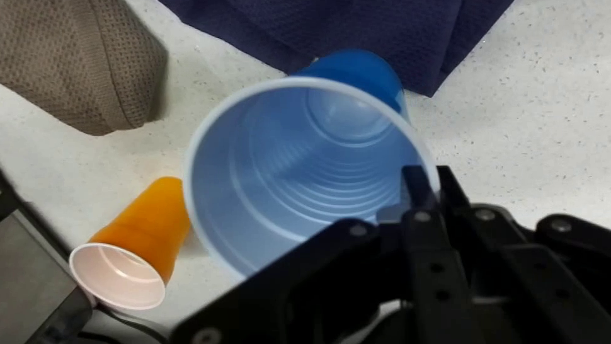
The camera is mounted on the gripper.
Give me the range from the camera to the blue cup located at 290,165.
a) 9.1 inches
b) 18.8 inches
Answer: a) 9.1 inches
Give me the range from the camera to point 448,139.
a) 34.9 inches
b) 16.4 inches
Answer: b) 16.4 inches
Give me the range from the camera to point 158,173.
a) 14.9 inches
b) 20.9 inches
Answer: b) 20.9 inches
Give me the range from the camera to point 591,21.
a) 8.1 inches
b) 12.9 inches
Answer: b) 12.9 inches
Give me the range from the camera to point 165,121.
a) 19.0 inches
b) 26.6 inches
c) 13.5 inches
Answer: a) 19.0 inches
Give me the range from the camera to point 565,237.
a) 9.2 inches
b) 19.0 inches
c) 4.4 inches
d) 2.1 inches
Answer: c) 4.4 inches
